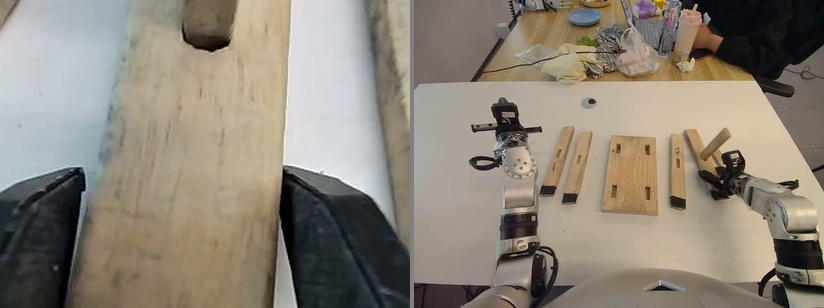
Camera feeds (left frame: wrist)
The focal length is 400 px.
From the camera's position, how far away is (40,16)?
0.134 metres

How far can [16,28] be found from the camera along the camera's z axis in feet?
0.435

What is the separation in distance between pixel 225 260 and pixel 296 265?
1.4cm

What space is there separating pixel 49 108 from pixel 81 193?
38 millimetres

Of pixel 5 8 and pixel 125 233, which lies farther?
pixel 5 8

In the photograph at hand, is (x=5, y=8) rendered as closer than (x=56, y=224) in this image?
No

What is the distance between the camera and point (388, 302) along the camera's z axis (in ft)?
0.187

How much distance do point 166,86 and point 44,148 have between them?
0.045m

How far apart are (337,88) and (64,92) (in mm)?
82

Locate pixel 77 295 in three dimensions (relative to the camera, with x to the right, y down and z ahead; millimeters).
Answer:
(-26, 29, 79)

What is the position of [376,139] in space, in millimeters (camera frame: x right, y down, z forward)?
(46, -4, 114)

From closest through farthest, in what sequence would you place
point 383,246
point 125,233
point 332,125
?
point 383,246
point 125,233
point 332,125

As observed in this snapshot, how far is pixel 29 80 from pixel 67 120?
2.0 cm

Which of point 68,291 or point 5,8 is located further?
point 5,8

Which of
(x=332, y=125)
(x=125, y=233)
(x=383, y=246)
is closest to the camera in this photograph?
(x=383, y=246)

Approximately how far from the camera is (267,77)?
99mm

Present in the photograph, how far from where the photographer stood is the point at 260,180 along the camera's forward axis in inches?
3.53

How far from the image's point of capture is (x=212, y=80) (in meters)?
0.098

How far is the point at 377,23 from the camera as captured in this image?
0.119 meters

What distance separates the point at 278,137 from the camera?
94mm

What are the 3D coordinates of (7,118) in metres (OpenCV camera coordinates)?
(-0.061, -0.011, 0.119)

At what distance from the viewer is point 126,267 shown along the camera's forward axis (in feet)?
0.266
